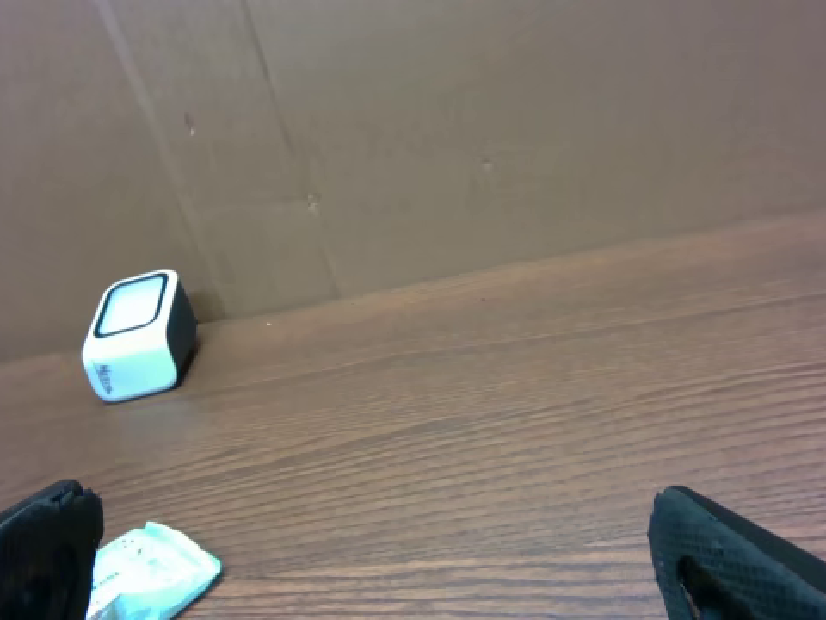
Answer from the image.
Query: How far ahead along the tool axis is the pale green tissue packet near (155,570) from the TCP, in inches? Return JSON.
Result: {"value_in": 6.1}
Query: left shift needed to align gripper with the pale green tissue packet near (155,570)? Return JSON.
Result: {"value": true}
